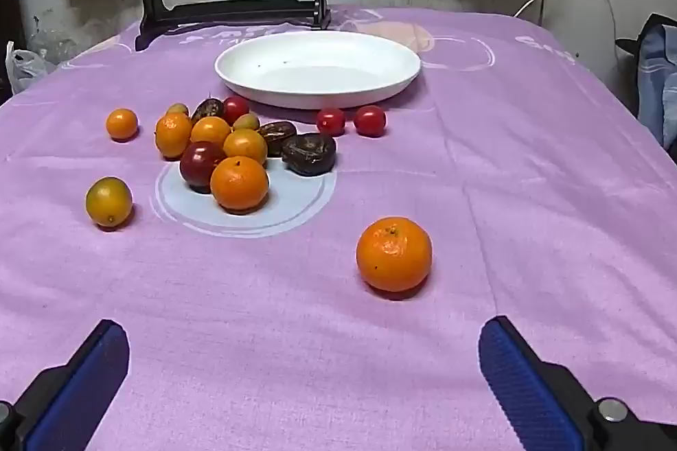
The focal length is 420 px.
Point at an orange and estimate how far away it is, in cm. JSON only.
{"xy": [393, 247], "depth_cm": 23.5}
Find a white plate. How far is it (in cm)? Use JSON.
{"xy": [298, 71], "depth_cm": 54.9}
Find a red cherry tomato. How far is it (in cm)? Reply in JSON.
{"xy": [371, 120], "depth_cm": 39.8}
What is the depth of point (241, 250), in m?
0.284
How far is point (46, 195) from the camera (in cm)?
34.8
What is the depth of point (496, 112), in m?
0.426
